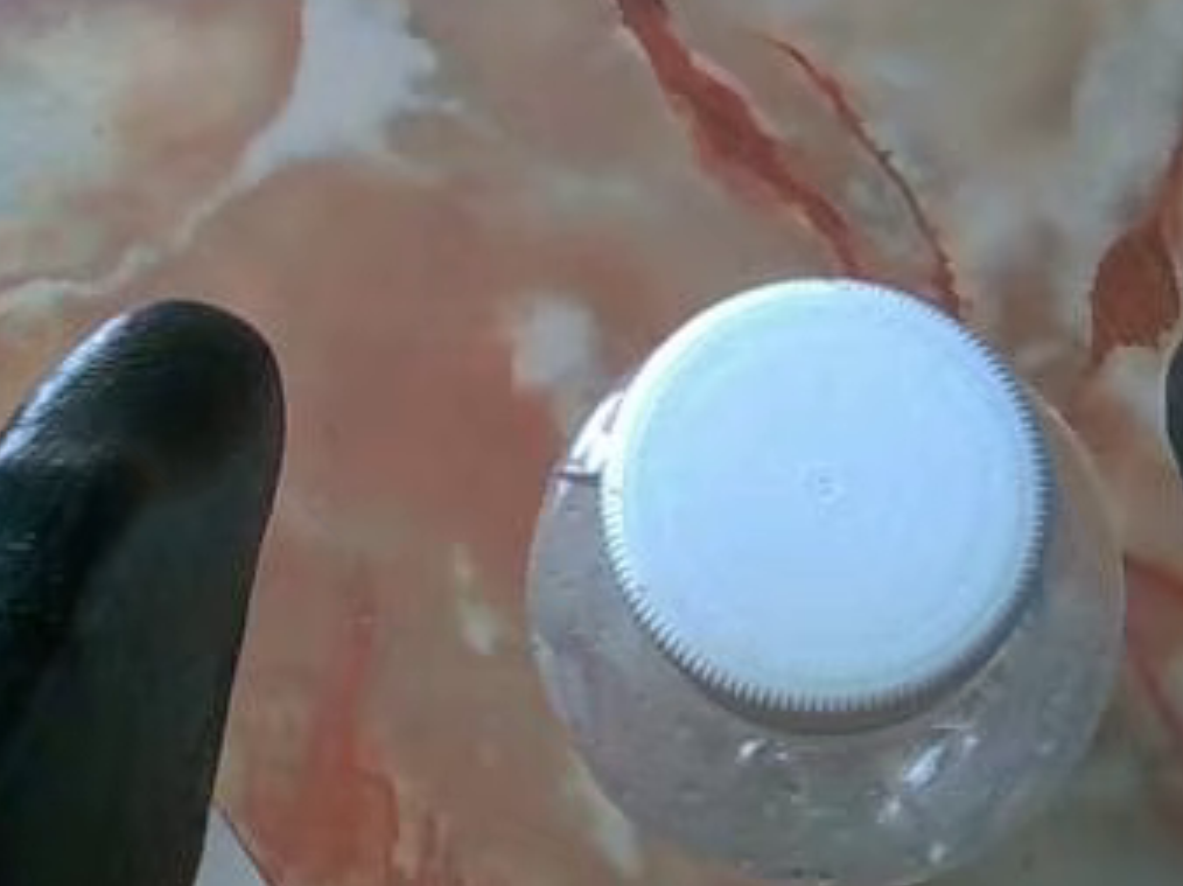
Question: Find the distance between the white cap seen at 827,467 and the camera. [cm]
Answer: 9.2

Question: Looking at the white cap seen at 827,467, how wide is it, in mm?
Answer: 28

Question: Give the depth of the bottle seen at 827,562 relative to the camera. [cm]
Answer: 9.0

